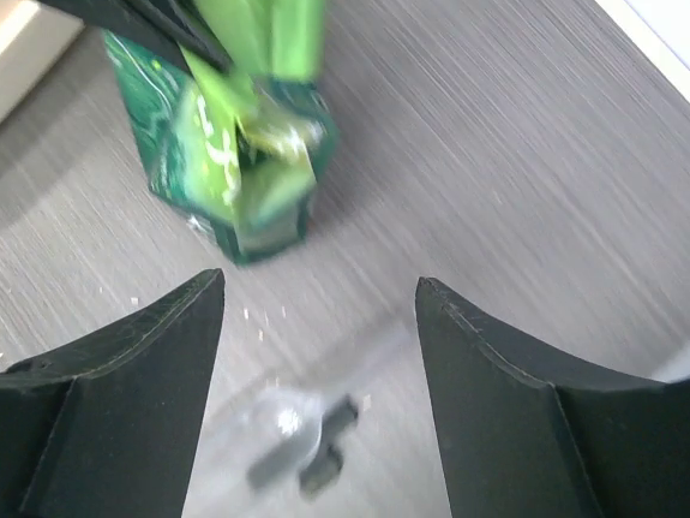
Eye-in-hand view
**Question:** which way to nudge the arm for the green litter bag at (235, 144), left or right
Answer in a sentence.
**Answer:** To reach the green litter bag at (235, 144), the hand has to go left.

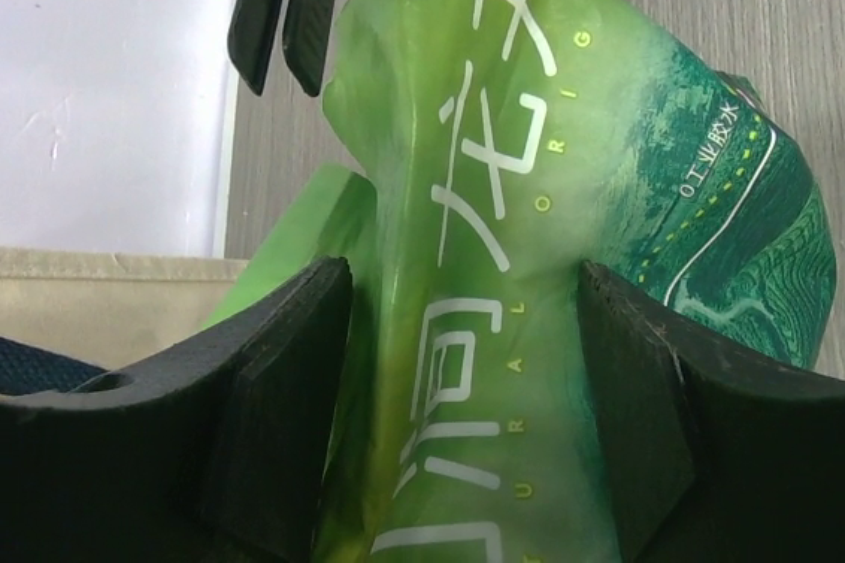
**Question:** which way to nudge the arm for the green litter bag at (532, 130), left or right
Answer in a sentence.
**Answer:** To reach the green litter bag at (532, 130), the hand has to go right.

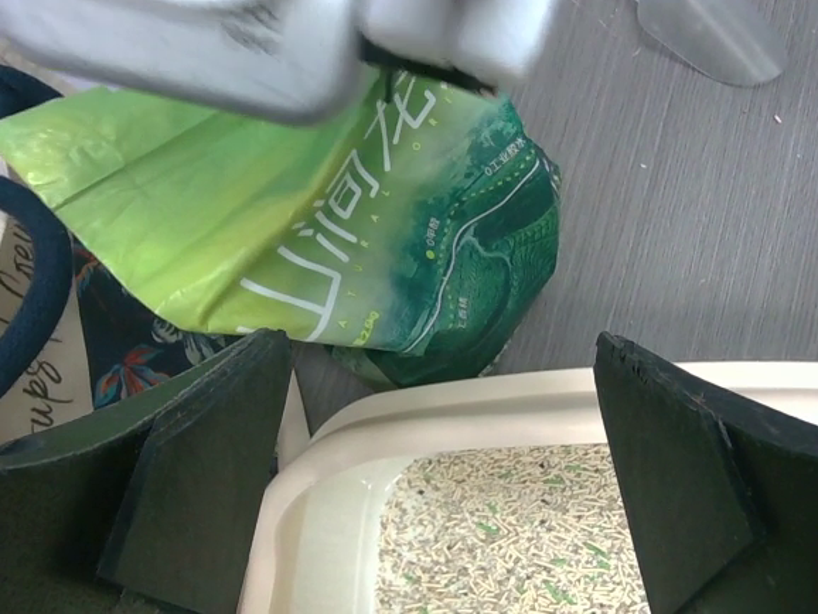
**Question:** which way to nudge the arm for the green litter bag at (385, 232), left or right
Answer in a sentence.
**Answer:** To reach the green litter bag at (385, 232), the hand has to go left.

